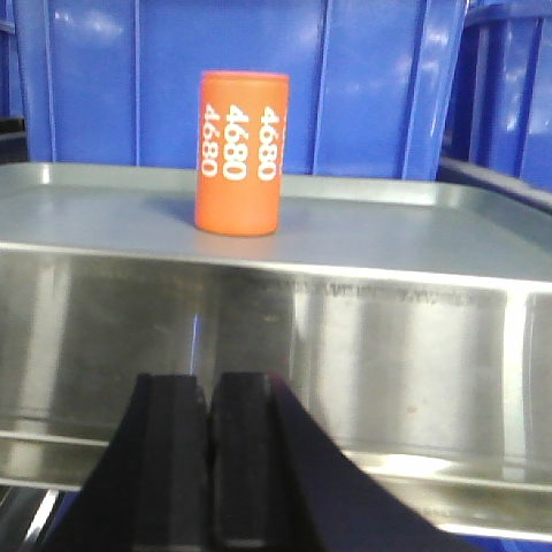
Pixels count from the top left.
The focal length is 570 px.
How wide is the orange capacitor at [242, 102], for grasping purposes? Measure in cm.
4.2 cm
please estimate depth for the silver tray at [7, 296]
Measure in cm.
19.1 cm
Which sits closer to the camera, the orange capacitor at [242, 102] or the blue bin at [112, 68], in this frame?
The orange capacitor
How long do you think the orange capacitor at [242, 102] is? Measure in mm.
79 mm
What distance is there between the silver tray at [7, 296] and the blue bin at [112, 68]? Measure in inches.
11.2 in
